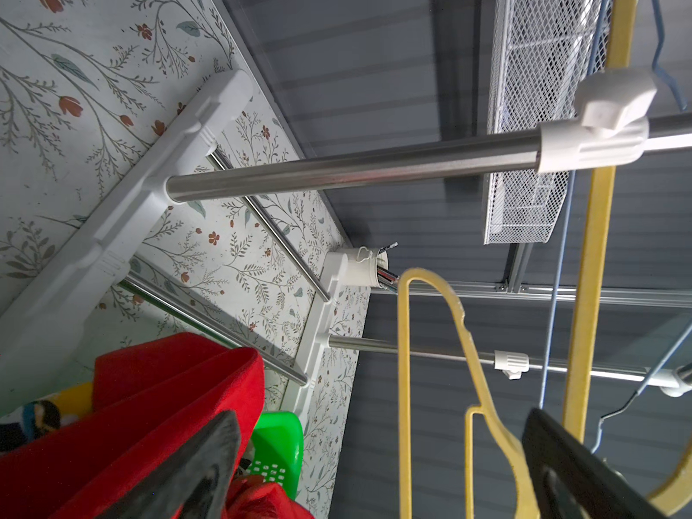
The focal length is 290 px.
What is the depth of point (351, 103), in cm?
50.2
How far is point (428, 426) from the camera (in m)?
0.76
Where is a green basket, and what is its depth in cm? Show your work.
Position in the image: (277, 437)
Opposite edges: (255, 454), (302, 456)
Size in the image = sqrt((302 - 255)**2 + (456 - 454)**2) = 47 px
Actual size ~ 6.4 cm
Depth = focal length * actual size / size in the image = 290 * 6.4 / 47 = 39.5 cm
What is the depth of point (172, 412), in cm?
16.0
